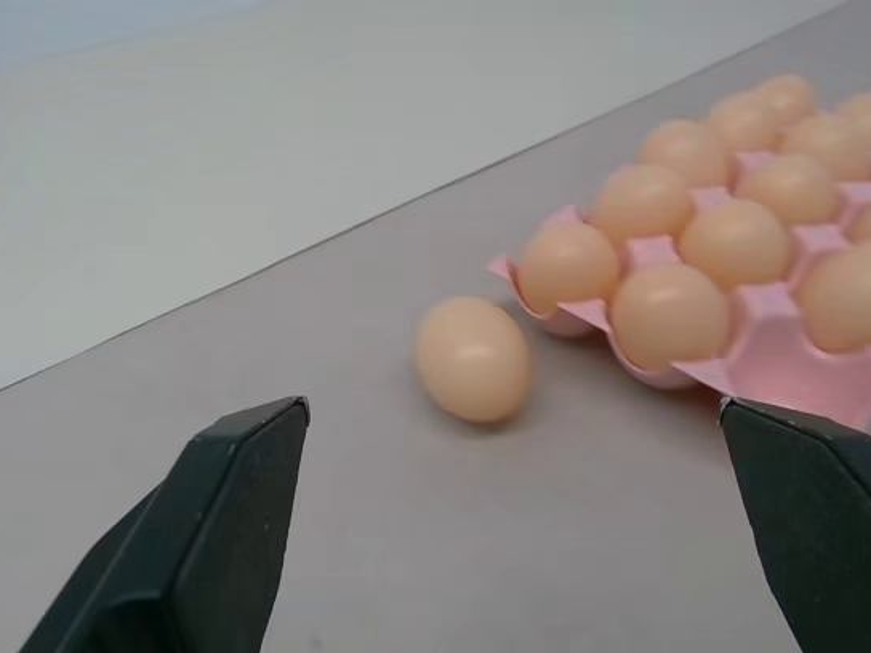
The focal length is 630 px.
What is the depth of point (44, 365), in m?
0.24
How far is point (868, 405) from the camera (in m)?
0.20
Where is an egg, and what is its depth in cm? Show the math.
Location: (474, 359)
Edge pixels: (473, 296), (473, 423)
Size in the image = 423 - 296 = 127 px
Real size ≈ 4.3 cm
Distance from the camera = focal length * real size / size in the image = 630 * 4.3 / 127 = 21.3 cm
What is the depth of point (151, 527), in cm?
6.5
